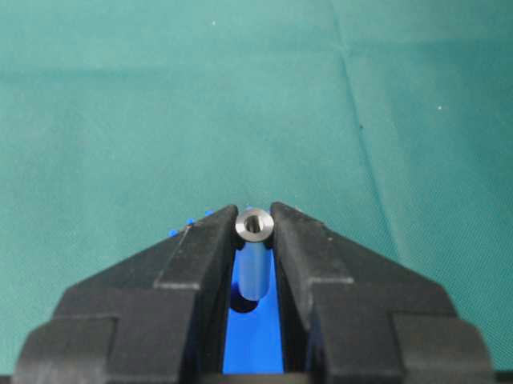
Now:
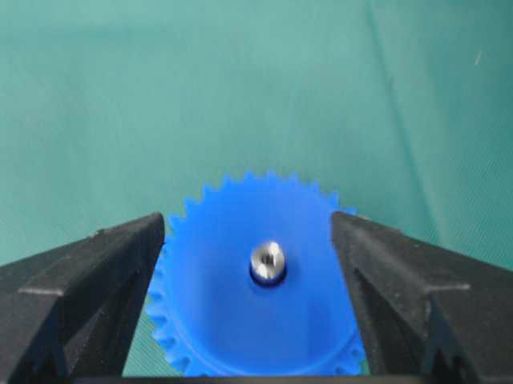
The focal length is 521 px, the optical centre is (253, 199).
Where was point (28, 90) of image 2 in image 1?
[30, 122]
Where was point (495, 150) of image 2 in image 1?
[453, 189]
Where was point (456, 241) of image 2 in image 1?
[417, 268]
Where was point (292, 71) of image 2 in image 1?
[272, 113]
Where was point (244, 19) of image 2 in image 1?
[231, 66]
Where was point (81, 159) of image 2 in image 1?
[76, 186]
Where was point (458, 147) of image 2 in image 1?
[419, 185]
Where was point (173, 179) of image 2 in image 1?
[161, 206]
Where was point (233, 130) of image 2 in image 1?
[217, 163]
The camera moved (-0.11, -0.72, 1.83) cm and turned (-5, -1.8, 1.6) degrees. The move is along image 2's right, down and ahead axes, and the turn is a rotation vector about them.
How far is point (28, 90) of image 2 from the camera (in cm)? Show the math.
Same point in image 1: (30, 122)
Lens distortion: small
Without the rotation = (30, 122) rotated by (5, 1.8, -1.6) degrees = (43, 82)
Parallax in x = 43 - 28 = 15 px
Pixels from centre = 43 - 253 = -210 px
Depth = (focal length · move right - pixels from centre · move ahead) / parallax = (521 · (-0.11) - (-210) · 1.83) / 15 = (-57.31 - (-384.3)) / 15 = 326.99 / 15 = 21.8 cm
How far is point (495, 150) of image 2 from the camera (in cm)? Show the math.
Same point in image 1: (453, 189)
Lens distortion: small
Without the rotation = (453, 189) rotated by (5, 1.8, -1.6) degrees = (472, 137)
Parallax in x = 472 - 495 = -23 px
Pixels from centre = 472 - 253 = 219 px
Depth = (focal length · move right - pixels from centre · move ahead) / parallax = (521 · (-0.11) - 219 · 1.83) / (-23) = (-57.31 - 400.77) / (-23) = -458.08 / (-23) = 19.9 cm
